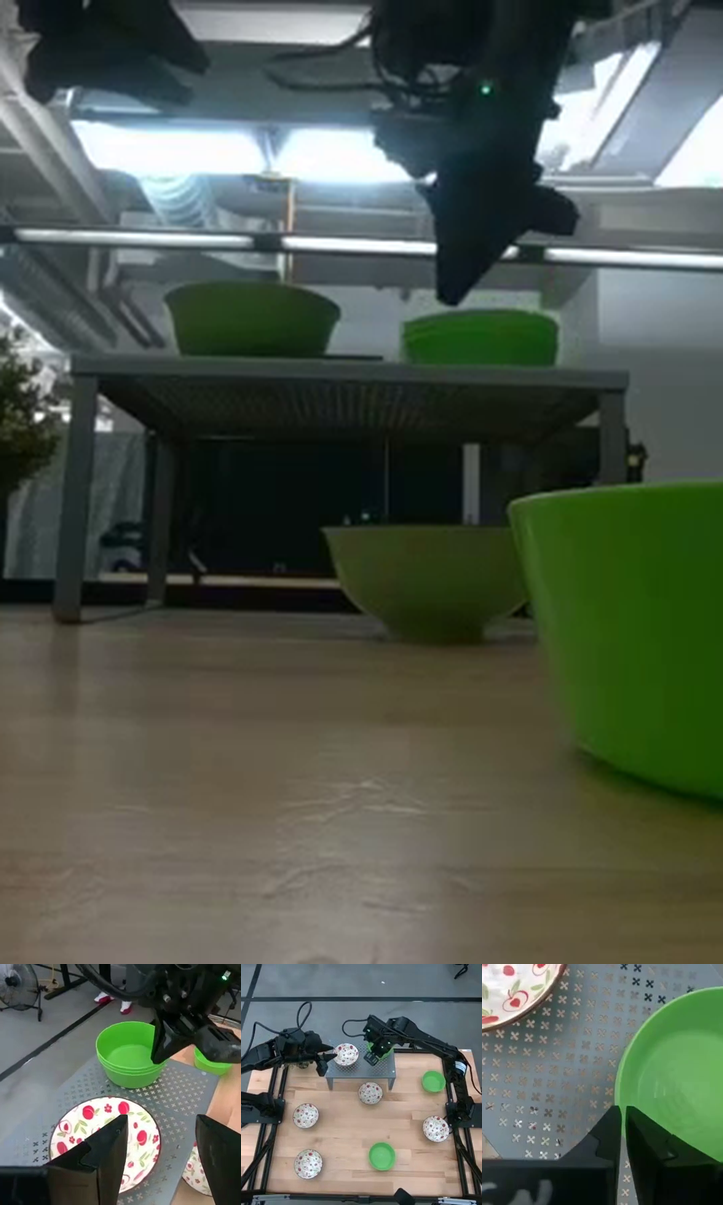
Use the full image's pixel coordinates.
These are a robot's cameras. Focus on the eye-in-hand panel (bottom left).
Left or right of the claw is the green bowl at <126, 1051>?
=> Left.
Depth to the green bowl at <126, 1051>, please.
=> 15.8 inches.
